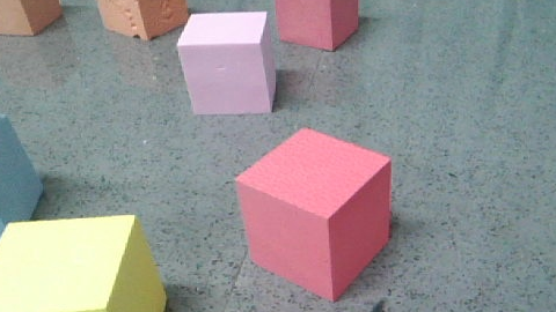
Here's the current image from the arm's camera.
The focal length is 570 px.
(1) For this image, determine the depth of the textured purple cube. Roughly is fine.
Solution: That's 432 mm.
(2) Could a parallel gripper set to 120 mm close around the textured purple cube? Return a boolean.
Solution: True
